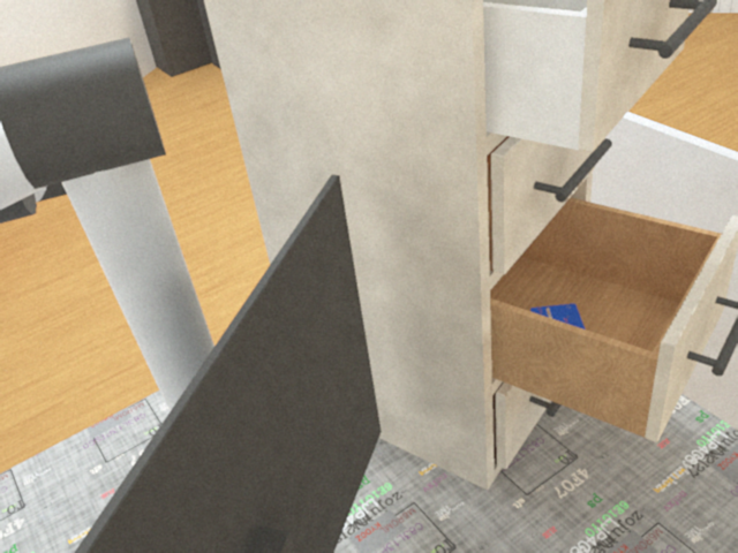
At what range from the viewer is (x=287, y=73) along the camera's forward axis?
2.268ft

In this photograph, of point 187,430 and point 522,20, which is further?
point 522,20

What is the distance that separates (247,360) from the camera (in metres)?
0.519

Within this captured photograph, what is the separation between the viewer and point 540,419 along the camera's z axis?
0.968m

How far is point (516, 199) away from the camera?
2.231 feet

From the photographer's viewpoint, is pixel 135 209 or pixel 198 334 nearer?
pixel 135 209

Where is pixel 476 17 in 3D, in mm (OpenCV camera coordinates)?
(80, -192, 550)

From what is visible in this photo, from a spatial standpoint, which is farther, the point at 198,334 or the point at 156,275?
the point at 198,334

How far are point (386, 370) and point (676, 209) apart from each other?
2.378 feet

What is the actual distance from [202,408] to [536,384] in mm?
416

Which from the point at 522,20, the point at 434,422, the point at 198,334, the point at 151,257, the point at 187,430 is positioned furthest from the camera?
the point at 434,422

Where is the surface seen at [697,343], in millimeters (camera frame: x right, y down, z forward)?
(330, 68, 746)

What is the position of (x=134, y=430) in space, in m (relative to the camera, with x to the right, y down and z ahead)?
(-0.329, 0.216, 1.038)

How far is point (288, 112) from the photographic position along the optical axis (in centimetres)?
72.1

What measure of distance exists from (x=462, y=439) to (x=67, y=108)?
57.0cm

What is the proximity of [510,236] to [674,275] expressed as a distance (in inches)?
10.58

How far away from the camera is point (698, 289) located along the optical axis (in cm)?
69.1

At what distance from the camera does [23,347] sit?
7.540ft

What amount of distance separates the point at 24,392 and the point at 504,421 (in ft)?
5.706

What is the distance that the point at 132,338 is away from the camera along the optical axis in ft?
7.453

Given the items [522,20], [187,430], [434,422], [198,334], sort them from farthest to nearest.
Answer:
[434,422]
[198,334]
[522,20]
[187,430]

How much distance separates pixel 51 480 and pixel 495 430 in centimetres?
58.8

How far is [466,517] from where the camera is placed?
86.6 cm
